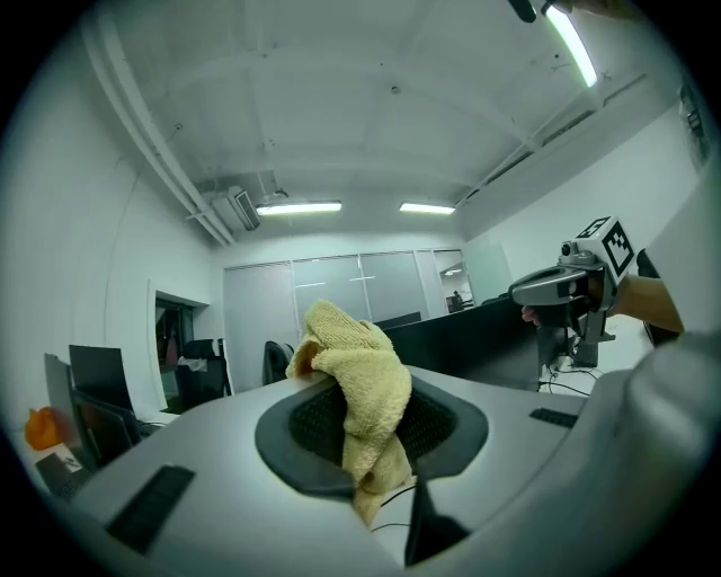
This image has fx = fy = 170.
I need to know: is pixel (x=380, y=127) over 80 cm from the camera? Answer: Yes.
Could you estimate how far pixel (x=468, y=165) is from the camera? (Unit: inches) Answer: 103.1
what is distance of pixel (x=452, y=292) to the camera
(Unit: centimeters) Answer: 344.1
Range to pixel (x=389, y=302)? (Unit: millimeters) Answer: 2976
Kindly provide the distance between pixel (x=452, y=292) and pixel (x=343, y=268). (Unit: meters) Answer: 2.394
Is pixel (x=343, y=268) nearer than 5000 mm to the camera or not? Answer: Yes.
